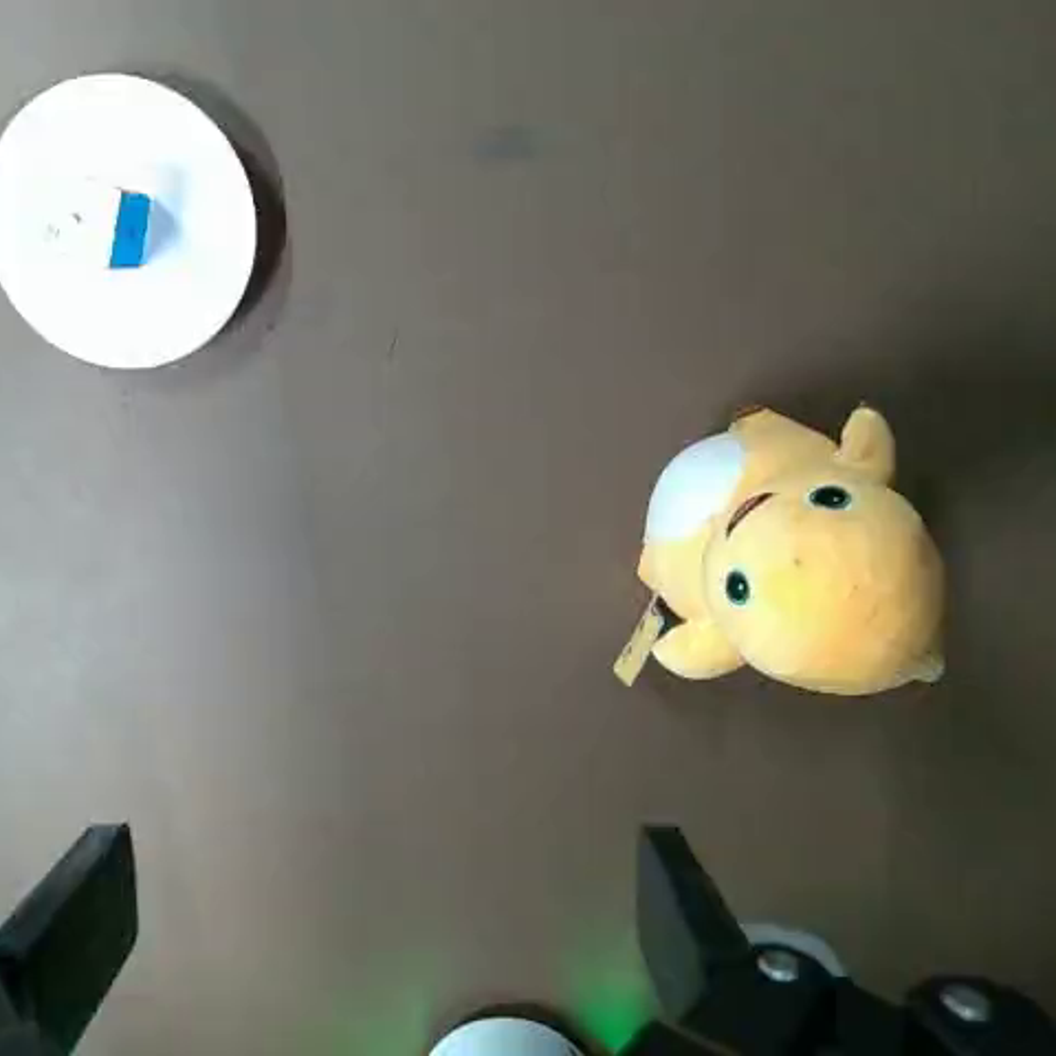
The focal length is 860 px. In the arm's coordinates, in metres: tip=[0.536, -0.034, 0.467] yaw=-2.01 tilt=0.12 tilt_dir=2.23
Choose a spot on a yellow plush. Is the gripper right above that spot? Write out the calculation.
Yellow plush: pixel (801, 577)
Spot straight below the gripper: (464, 468)
Error right in the picture ≈ 0.162 m
Error up in the picture ≈ -0.021 m
Picture right, in the arm's axes = (cos(yaw), sin(yaw)) = (cos(-2.01), sin(-2.01)) = (-0.425, -0.905)
Picture up, in the arm's axes = (-sin(yaw), cos(yaw)) = (0.905, -0.425)
Move = error right × picture right + error up × picture up = 0.162 × (-0.425, -0.905) + (-0.021) × (0.905, -0.425) = (-0.088, -0.138) m
Goal = tip + move = (0.536, -0.034) + (-0.088, -0.138) = (0.448, -0.172) m
Length of the move = √((-0.088)² + (-0.138)²) = 0.164 m
Lined up (within 0.02 m)? 0.164 ≥ 0.02, so no
